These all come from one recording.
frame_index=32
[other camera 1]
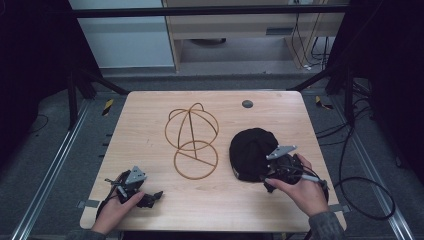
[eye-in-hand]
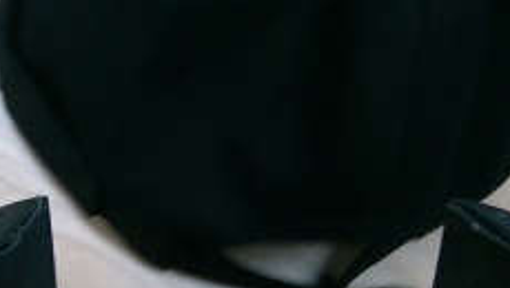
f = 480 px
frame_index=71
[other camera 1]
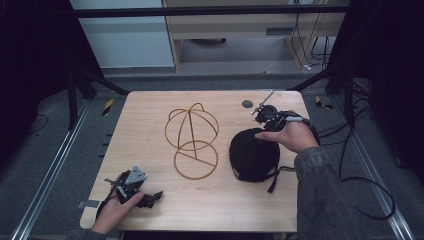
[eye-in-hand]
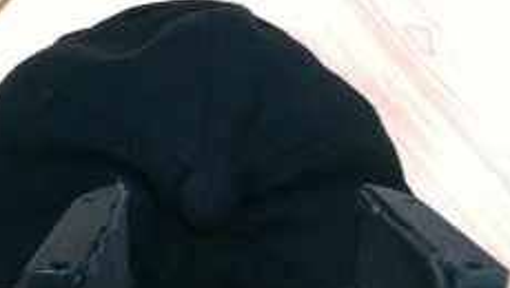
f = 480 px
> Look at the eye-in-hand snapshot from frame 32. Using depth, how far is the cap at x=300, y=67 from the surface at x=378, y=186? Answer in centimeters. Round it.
about 5 cm
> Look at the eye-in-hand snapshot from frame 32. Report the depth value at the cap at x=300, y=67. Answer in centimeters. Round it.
about 15 cm
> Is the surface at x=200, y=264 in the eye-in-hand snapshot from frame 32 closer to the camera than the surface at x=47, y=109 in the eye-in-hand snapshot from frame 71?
no
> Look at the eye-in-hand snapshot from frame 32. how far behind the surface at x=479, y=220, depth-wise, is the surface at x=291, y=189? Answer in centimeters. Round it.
about 7 cm
